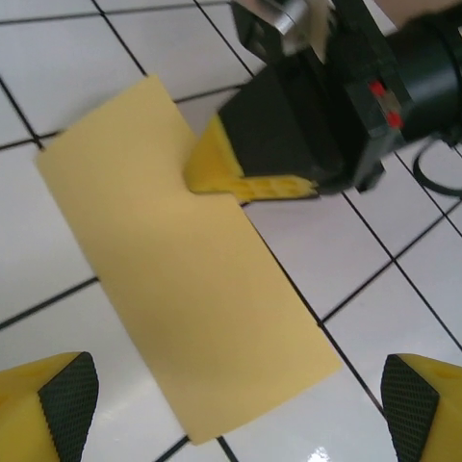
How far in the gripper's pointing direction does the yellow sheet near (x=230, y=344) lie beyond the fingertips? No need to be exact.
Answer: about 0.08 meters
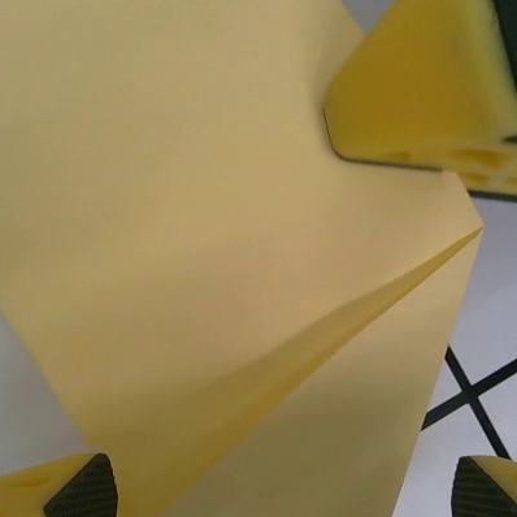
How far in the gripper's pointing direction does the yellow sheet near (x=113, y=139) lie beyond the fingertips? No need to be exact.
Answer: about 0.04 meters
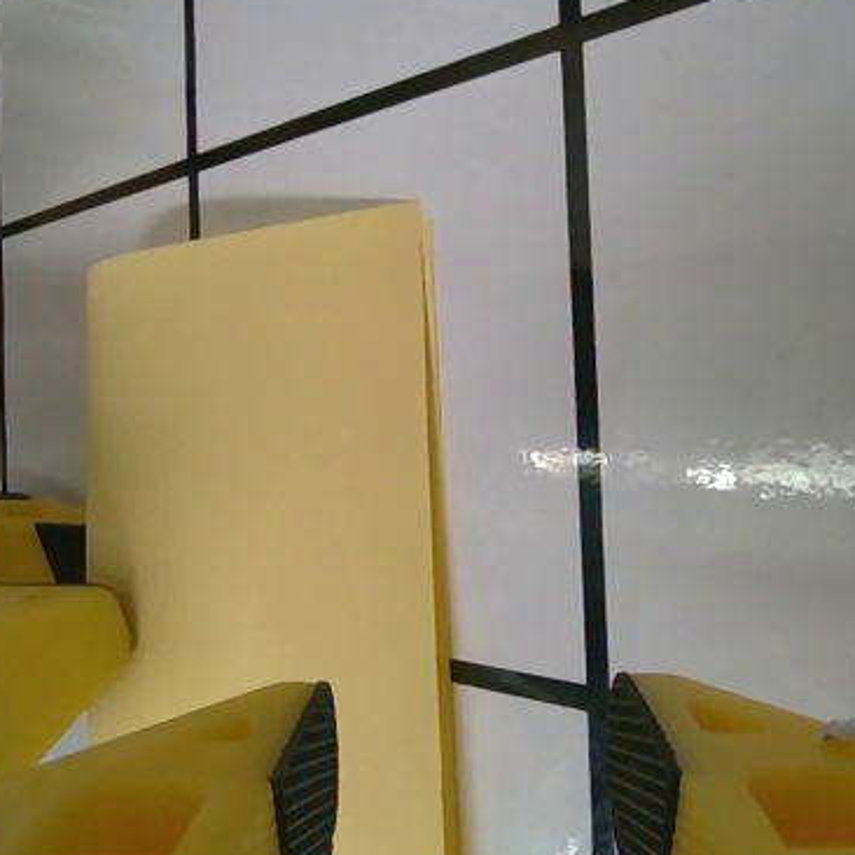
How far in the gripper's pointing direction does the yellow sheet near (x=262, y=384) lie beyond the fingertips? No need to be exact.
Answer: about 0.09 meters
